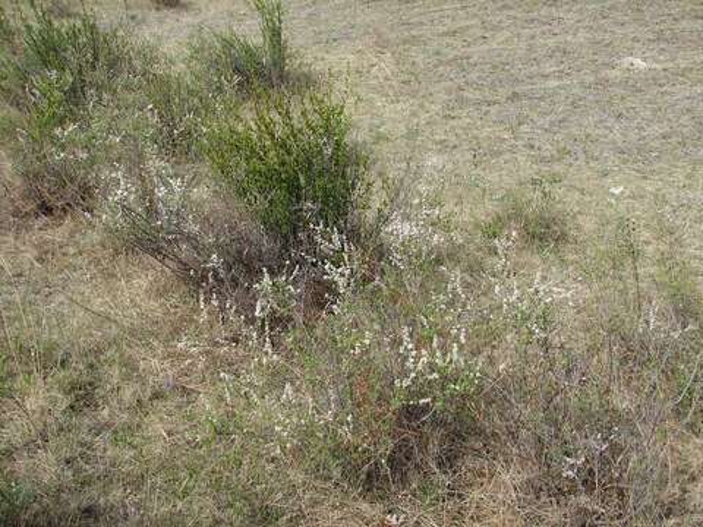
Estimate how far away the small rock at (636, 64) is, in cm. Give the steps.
Opposite edges: (619, 62), (650, 66)
True size ≈ 29.6 cm
Apparent size = sqrt((650 - 619)^2 + (66 - 62)^2) = 31 px
Focal length ≈ 670 px
Depth = focal length * true size / apparent size = 670 * 29.6 / 31 = 639.7 cm
